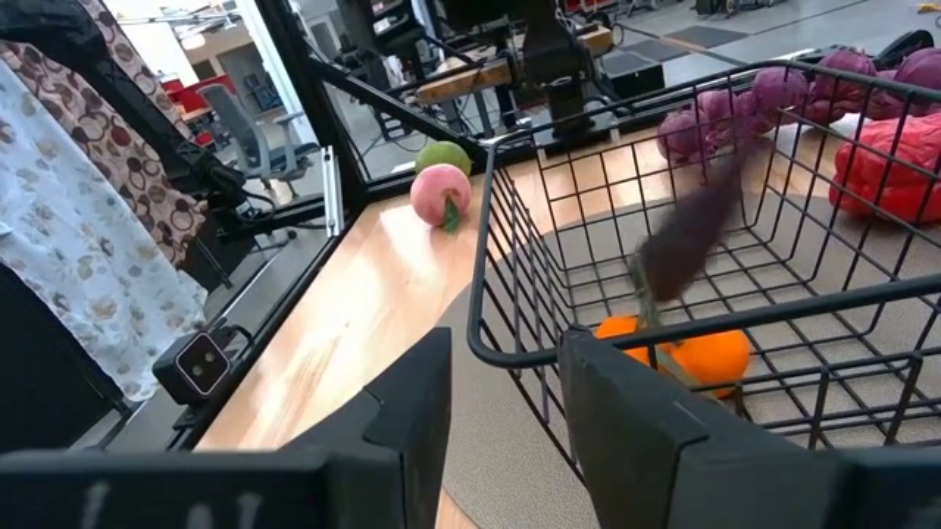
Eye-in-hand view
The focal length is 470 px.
To bring the tool in line with the basket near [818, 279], nudge it right.
The forward distance from the fingertips along the tool axis to the basket is 0.20 m.
